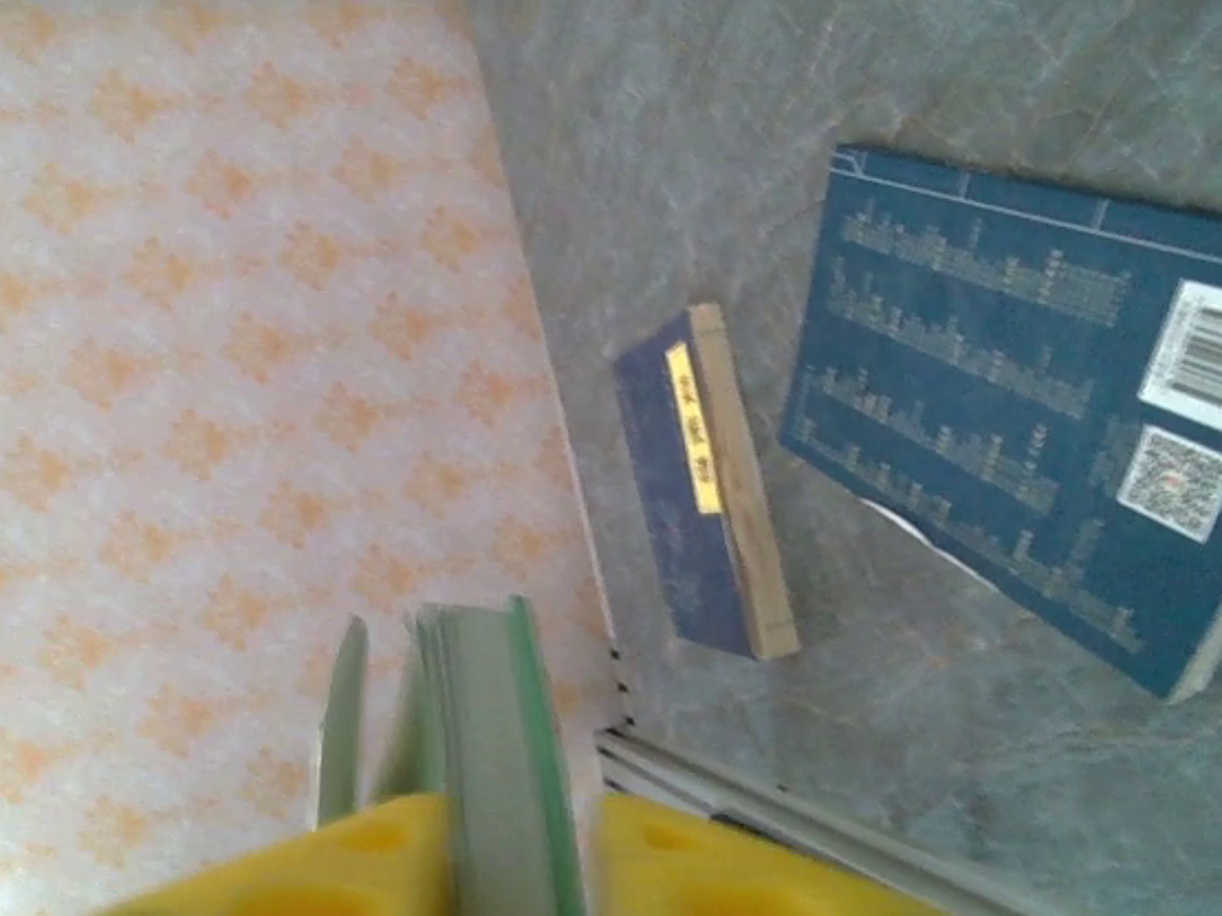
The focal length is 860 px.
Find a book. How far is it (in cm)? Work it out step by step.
Position in the image: (1009, 373)
Edge pixels: (993, 583), (1067, 187)
Apparent size = √((1067 − 993)² + (583 − 187)²) = 403 px
Physical size ≈ 12.8 cm
Distance = focal length × physical size ÷ apparent size = 860 × 12.8 ÷ 403 = 27.3 cm
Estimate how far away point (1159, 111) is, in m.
0.227
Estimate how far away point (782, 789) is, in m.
0.489
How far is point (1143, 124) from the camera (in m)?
0.231
